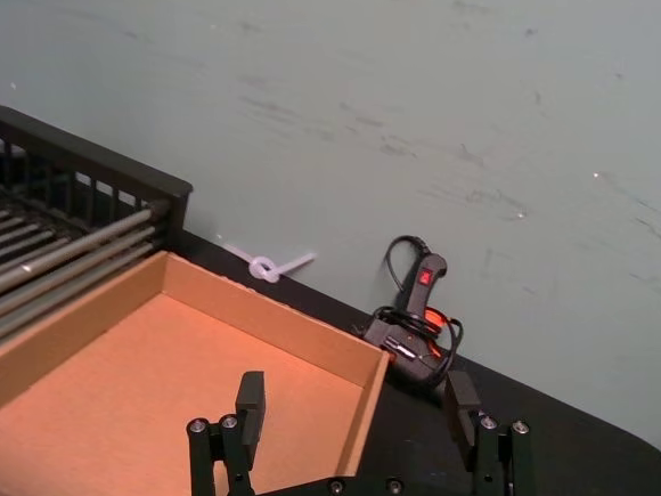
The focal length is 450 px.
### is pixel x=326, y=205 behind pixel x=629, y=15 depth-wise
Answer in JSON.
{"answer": true}

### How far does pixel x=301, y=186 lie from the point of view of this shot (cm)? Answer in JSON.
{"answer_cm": 42.9}

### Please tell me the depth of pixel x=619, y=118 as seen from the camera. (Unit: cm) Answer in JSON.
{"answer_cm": 31.6}

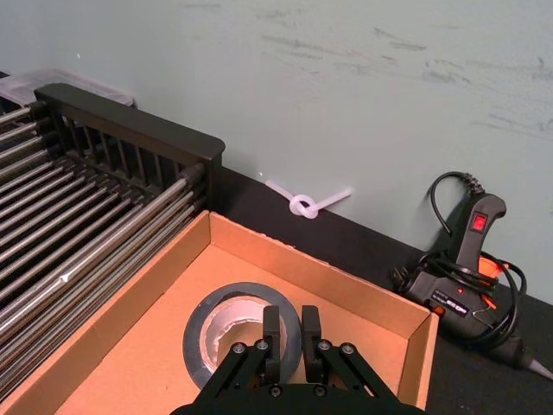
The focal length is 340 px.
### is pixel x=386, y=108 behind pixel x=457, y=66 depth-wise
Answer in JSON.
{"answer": true}

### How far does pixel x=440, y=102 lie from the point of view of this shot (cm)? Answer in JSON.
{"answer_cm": 25.2}

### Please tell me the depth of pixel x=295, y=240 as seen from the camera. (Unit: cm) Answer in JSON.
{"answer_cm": 33.5}

